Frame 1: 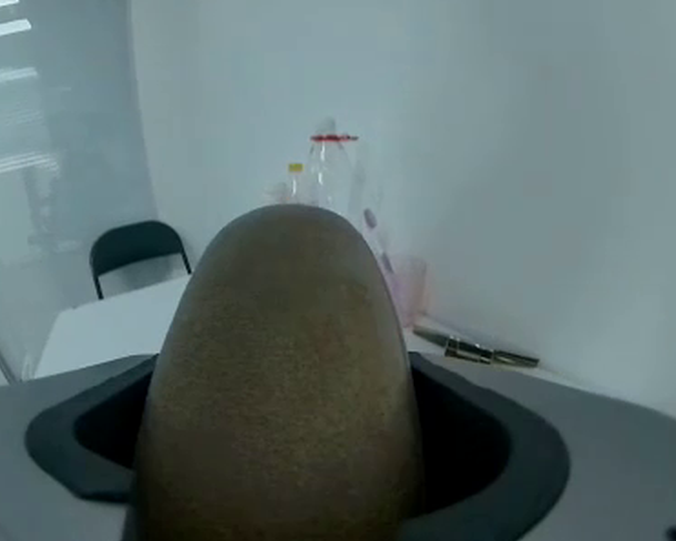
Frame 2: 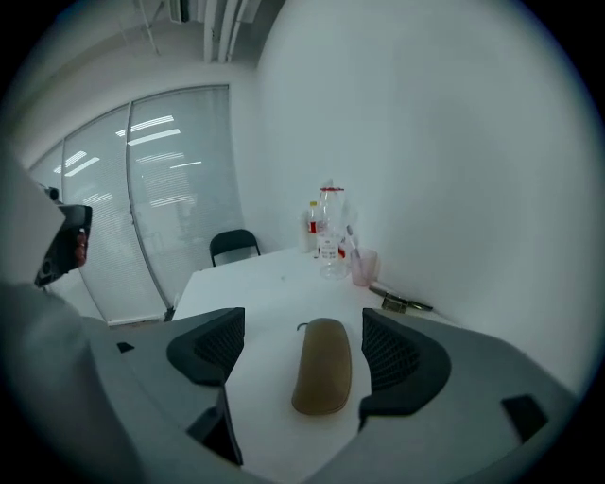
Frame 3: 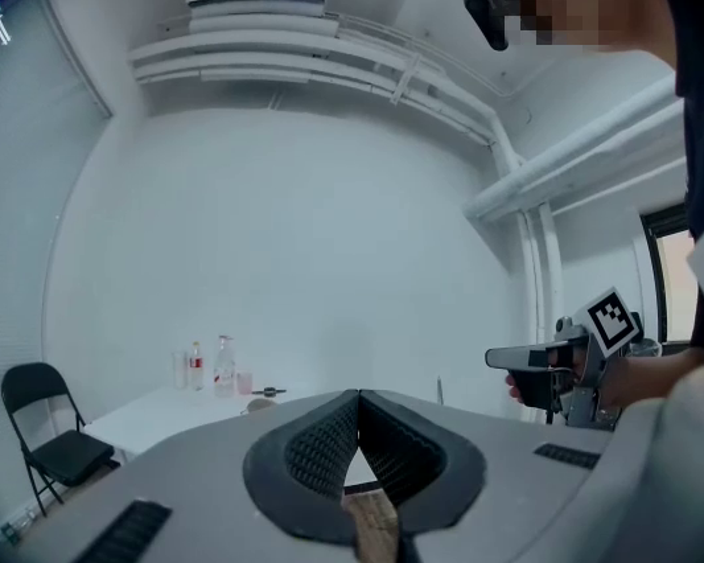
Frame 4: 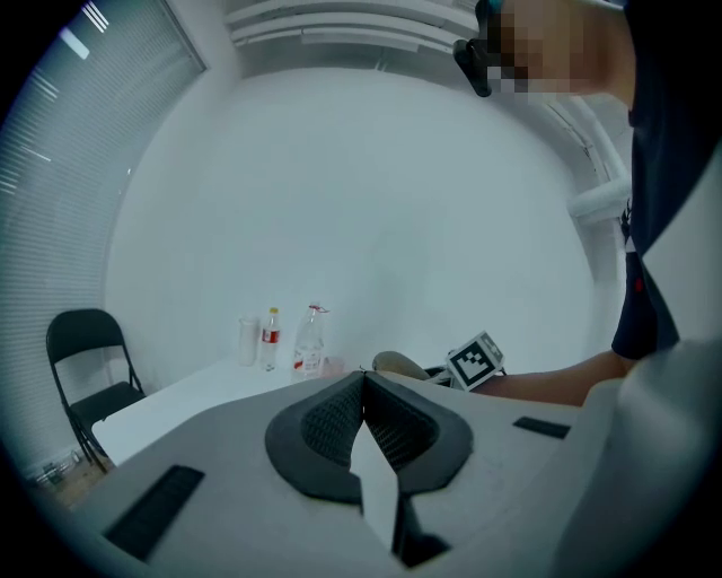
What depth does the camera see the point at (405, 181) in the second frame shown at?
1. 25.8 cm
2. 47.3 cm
1
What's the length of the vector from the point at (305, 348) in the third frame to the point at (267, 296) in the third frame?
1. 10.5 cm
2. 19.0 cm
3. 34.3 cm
3
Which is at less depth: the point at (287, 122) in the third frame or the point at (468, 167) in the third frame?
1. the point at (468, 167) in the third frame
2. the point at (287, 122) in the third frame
2
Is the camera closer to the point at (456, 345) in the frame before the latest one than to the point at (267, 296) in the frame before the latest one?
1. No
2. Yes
1
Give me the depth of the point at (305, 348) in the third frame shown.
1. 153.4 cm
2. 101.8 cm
2
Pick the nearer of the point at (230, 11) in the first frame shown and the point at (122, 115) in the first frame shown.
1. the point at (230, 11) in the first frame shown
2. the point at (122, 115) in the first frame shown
1
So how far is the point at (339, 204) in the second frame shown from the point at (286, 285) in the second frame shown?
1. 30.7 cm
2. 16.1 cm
1
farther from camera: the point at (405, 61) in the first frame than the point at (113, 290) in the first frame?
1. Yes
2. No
2
